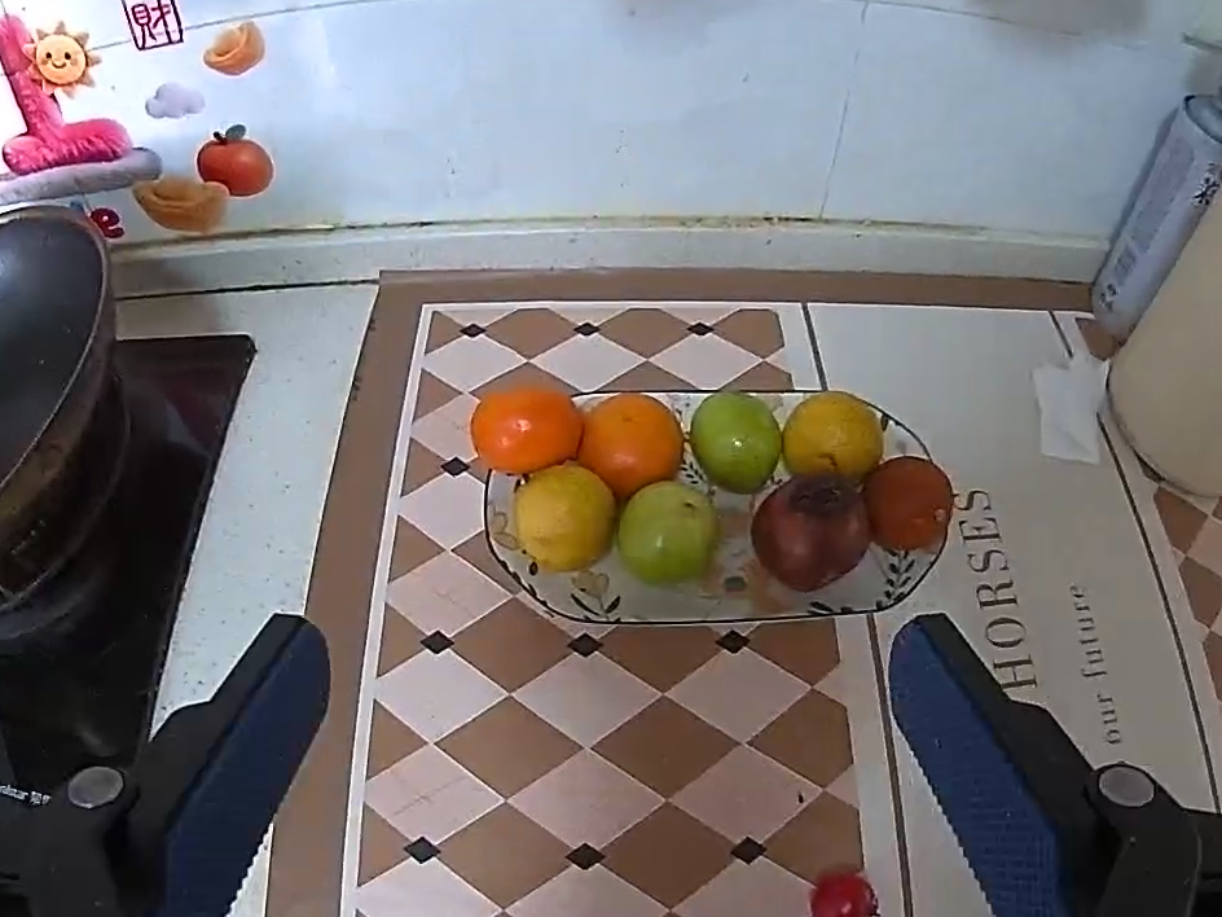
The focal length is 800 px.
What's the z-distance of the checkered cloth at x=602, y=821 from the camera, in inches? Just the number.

14.5

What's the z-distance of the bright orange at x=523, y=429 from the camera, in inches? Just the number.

17.1

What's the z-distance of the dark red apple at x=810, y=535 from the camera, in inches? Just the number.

15.9

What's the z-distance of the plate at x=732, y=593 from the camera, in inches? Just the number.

17.3

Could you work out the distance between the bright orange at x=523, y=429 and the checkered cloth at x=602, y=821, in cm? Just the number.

21.6

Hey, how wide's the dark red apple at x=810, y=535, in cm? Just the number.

6.5

